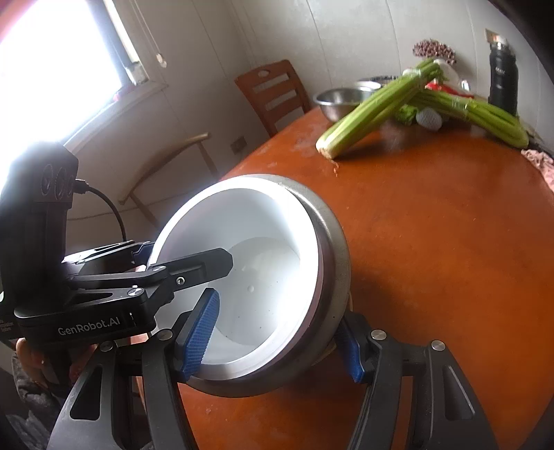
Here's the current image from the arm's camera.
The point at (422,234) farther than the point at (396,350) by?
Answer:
Roughly 14.1 centimetres.
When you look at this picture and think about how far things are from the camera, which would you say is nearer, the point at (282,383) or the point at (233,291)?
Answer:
The point at (282,383).
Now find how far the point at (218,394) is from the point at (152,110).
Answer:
Roughly 105.3 centimetres.
